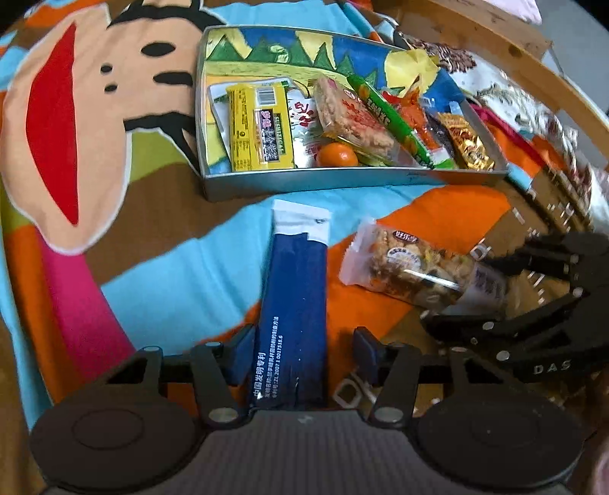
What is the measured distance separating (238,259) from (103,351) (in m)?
0.10

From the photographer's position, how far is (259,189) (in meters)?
0.20

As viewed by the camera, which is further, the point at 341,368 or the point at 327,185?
the point at 327,185

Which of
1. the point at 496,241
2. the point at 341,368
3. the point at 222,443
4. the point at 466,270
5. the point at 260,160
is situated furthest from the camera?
the point at 496,241

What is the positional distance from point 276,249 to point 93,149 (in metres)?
0.18

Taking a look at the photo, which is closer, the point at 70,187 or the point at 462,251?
the point at 70,187

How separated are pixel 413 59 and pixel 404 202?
301 millimetres

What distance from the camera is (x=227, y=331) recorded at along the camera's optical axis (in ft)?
0.51

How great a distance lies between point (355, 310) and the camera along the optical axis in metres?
0.18

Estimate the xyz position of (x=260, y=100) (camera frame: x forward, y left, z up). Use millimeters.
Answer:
(212, 40, 142)

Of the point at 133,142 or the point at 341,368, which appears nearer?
the point at 341,368

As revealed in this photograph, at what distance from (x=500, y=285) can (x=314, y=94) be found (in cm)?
22.9

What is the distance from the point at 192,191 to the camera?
7.42 inches

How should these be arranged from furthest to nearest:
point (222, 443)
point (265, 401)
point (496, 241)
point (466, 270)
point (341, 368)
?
1. point (496, 241)
2. point (466, 270)
3. point (341, 368)
4. point (265, 401)
5. point (222, 443)

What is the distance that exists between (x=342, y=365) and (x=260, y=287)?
2.69 inches

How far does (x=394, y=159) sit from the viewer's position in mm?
236

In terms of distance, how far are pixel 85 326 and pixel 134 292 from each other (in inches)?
1.51

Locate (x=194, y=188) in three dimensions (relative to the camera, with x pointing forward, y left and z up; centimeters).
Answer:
(19.0, 8.2, 5.6)

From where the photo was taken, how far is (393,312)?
0.18 m

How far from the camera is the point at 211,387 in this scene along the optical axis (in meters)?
0.07

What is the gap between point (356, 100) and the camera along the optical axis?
25.0 cm

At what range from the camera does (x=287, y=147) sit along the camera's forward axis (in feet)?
0.70

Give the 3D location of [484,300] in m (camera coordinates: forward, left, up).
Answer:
(0.167, -0.124, -0.025)
